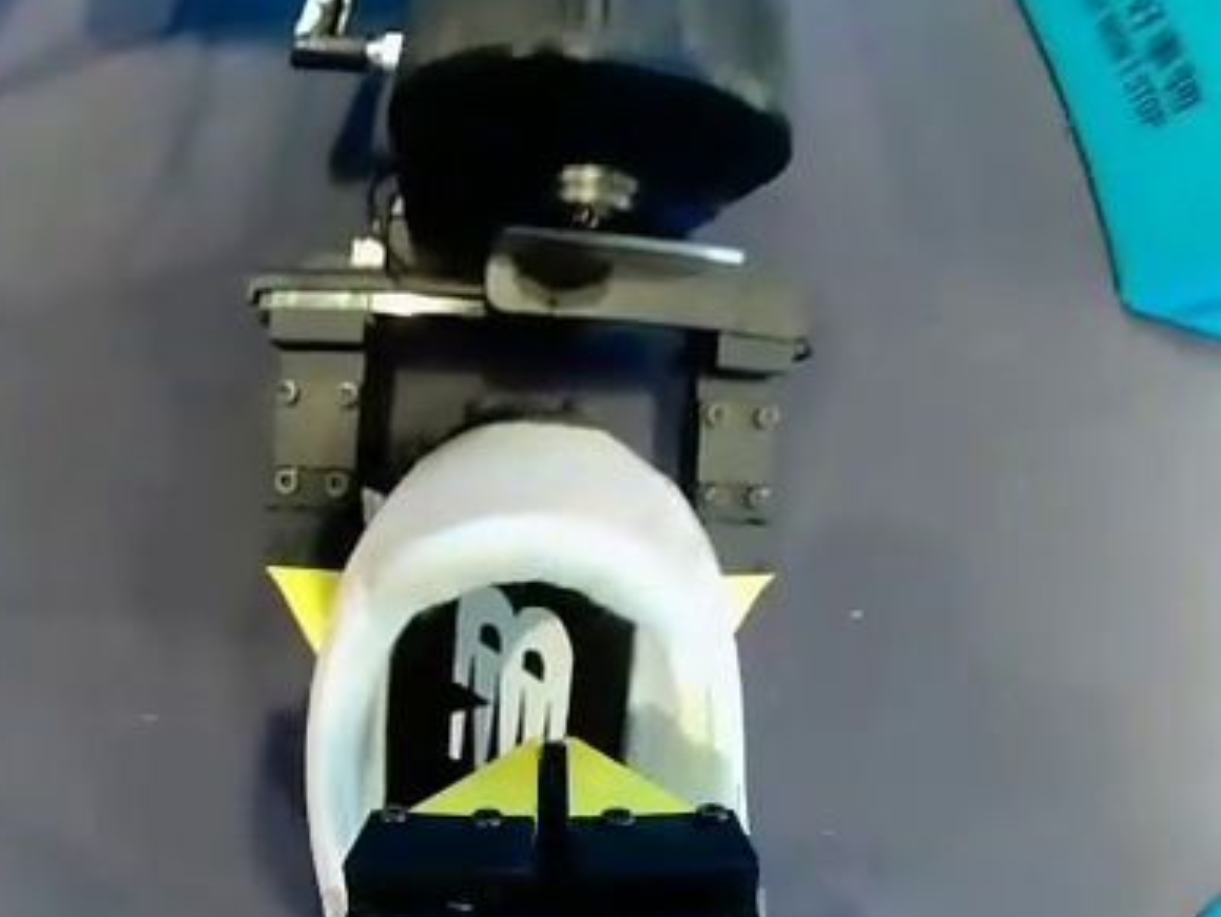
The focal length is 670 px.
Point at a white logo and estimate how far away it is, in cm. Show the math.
Location: (517, 656)
Endpoints: (452, 676), (572, 684)
Size in pixels = sqrt((572 - 452)^2 + (684 - 676)^2) = 120 px
True size ≈ 2.8 cm
Depth = focal length * true size / size in pixels = 670 * 2.8 / 120 = 15.6 cm
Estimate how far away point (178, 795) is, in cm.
18.2
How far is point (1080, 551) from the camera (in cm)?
21.8
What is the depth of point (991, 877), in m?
0.210
